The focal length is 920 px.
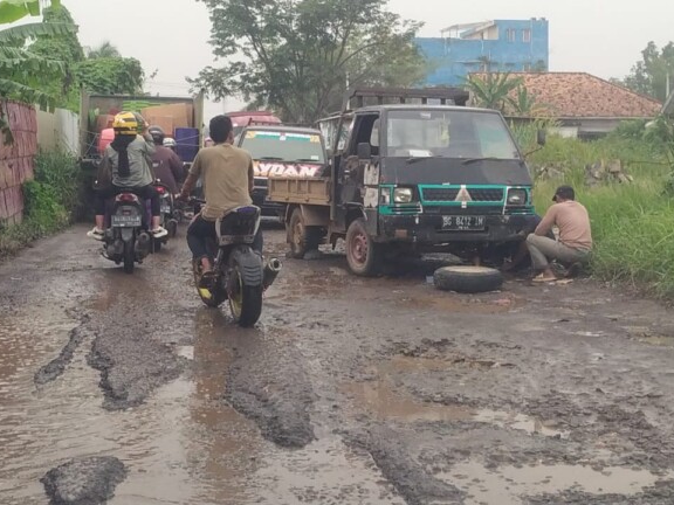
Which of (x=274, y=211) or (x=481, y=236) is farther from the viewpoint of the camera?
(x=274, y=211)

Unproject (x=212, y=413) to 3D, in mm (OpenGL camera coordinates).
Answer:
(-667, -861, -4930)

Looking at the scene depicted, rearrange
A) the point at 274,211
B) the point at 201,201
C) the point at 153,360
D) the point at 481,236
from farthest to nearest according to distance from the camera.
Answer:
the point at 274,211
the point at 481,236
the point at 201,201
the point at 153,360

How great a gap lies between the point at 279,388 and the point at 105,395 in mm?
986

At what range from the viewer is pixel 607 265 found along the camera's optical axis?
9.59 m

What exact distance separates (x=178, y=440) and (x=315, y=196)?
285 inches

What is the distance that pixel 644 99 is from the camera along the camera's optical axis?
4589cm

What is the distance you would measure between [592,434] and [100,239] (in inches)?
268

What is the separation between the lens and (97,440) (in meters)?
4.47

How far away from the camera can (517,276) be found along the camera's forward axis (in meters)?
10.3

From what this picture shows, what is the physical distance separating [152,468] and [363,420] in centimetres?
118

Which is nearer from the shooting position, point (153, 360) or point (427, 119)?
point (153, 360)

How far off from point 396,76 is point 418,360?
37.6m

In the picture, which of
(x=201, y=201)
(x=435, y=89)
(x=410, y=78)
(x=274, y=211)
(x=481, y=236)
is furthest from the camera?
(x=410, y=78)

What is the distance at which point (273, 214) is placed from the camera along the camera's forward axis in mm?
16796

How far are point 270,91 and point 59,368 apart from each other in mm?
34222

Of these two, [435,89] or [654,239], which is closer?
[654,239]

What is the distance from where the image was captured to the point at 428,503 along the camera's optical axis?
3.66 meters

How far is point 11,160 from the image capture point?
13.4m

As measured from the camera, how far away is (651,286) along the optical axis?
28.8 ft

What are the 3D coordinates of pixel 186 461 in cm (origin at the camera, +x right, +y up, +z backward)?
(-68, -95, -418)

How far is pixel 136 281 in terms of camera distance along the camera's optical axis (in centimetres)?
971

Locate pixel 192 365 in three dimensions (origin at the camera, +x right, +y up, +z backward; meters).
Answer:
(-0.94, -0.74, -6.00)
